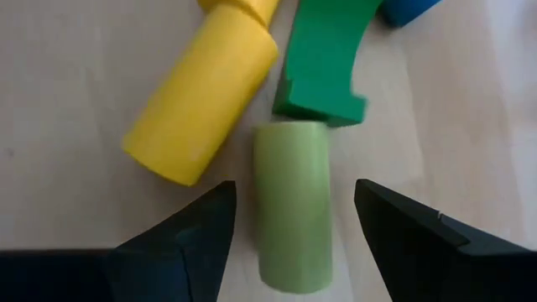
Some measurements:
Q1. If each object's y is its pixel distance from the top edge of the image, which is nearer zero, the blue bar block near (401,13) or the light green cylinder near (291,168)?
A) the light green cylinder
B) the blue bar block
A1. B)

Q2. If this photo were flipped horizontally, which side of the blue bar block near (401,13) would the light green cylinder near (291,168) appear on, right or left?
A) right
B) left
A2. A)

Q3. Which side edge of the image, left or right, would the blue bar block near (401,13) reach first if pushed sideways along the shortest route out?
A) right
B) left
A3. A)

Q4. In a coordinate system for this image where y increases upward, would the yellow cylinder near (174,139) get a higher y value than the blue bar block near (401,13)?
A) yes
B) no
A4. B)

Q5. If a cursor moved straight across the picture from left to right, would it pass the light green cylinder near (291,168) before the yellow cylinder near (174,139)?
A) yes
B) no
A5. B)

